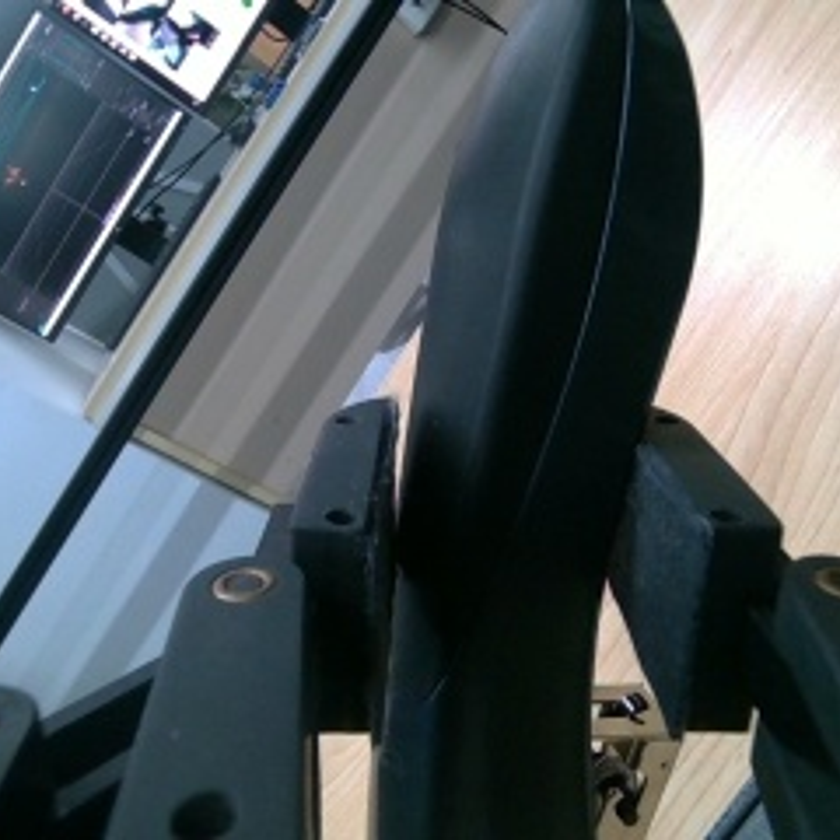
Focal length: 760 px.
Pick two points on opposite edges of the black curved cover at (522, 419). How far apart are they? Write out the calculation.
Physical span ≈ 2.6 cm
Endpoints: (416, 401), (633, 439)
Apparent span = √((633 - 416)² + (439 - 401)²) = 220 px
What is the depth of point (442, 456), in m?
0.089
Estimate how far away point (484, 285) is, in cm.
8.4
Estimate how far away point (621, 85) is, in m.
0.075
